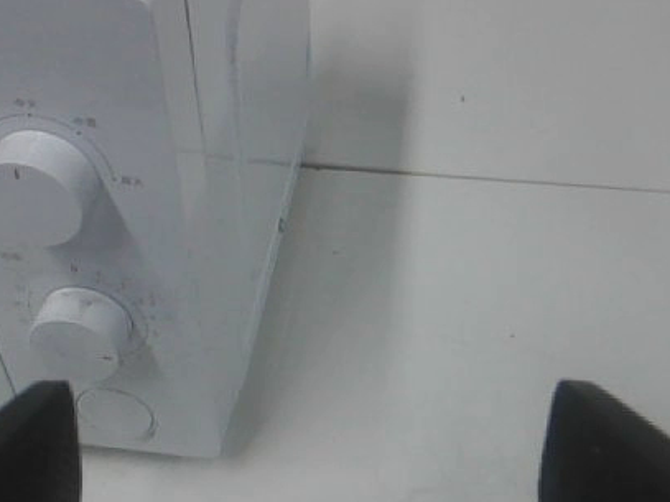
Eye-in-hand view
the spot at pixel (522, 272) or the spot at pixel (124, 48) farther away:
spot at pixel (522, 272)
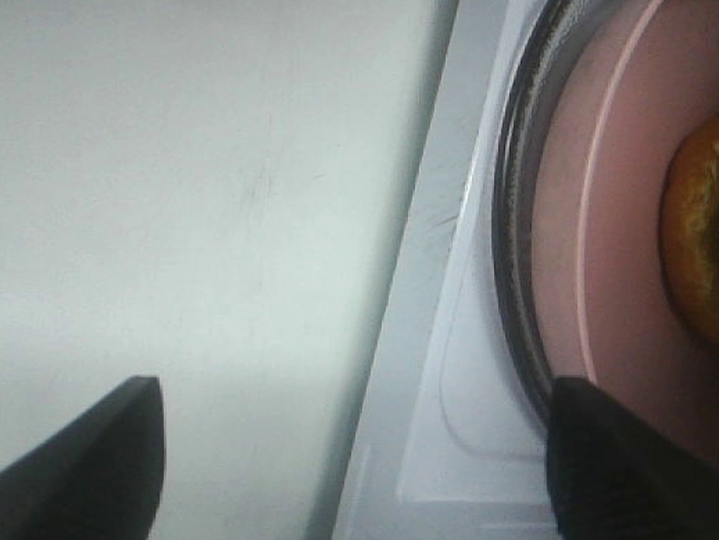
the spot at pixel (324, 338) or the spot at pixel (193, 68) farther away:
spot at pixel (324, 338)
